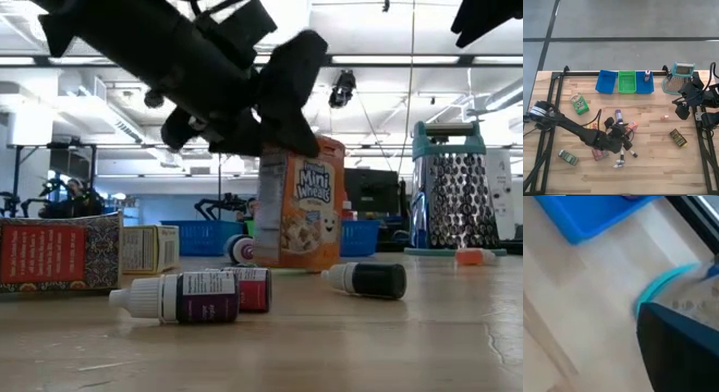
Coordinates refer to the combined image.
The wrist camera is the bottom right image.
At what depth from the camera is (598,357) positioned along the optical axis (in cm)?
40.3

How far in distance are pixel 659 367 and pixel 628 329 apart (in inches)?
12.68

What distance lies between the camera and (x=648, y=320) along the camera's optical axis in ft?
0.348

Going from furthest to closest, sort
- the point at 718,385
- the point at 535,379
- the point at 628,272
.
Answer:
the point at 628,272 > the point at 535,379 > the point at 718,385

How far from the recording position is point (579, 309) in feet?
1.345

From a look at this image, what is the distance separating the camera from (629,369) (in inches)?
16.18

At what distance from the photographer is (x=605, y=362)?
40.4 cm

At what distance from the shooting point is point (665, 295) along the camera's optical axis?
0.409 m

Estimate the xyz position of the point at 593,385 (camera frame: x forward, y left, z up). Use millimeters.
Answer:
(393, 28, -88)

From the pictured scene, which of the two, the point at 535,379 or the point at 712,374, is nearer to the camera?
the point at 712,374

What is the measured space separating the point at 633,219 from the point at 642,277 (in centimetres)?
7.0

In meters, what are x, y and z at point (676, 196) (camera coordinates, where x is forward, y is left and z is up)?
(0.482, -0.062, 0.114)

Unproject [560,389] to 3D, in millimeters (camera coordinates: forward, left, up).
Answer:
(380, 58, -90)

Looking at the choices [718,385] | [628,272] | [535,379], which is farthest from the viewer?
[628,272]

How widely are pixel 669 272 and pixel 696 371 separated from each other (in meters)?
0.368

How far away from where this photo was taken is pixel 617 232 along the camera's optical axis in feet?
1.489

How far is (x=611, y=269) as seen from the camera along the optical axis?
0.438 m

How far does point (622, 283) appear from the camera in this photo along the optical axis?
437mm

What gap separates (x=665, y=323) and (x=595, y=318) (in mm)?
319

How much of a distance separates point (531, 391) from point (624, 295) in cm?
14.1

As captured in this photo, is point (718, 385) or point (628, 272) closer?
point (718, 385)
